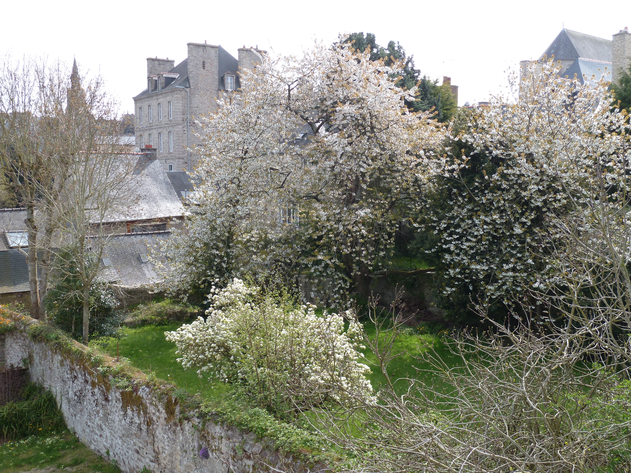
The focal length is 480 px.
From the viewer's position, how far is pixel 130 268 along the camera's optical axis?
20.2 metres

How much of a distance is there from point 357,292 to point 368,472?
12.7 m

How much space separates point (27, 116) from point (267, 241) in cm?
894

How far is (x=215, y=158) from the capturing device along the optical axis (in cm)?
1653

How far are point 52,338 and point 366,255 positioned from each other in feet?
31.3

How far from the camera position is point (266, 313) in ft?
28.2

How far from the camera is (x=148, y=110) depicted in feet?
156

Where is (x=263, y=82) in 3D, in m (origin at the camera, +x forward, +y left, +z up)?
(16.08, 1.74, 5.15)

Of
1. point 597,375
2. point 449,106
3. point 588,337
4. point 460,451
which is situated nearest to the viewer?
point 460,451

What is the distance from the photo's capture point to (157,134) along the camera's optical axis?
154 ft

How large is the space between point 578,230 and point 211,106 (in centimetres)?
3773

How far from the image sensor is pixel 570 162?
11.1 meters

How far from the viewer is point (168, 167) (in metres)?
46.1

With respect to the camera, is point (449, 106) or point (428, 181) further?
point (449, 106)

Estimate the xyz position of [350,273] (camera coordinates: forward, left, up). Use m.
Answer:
(17.09, -1.24, -1.31)

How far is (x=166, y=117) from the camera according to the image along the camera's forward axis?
1790 inches

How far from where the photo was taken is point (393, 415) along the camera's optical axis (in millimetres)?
4844

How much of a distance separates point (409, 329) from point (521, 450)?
10.4 m

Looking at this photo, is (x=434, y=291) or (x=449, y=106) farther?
(x=449, y=106)

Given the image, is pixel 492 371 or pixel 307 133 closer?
pixel 492 371

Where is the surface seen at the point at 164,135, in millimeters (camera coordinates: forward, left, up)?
(46312, 14496, 9667)

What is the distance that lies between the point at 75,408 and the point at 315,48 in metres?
12.4

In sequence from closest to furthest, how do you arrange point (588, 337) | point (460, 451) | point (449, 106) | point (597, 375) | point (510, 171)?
point (460, 451)
point (588, 337)
point (597, 375)
point (510, 171)
point (449, 106)
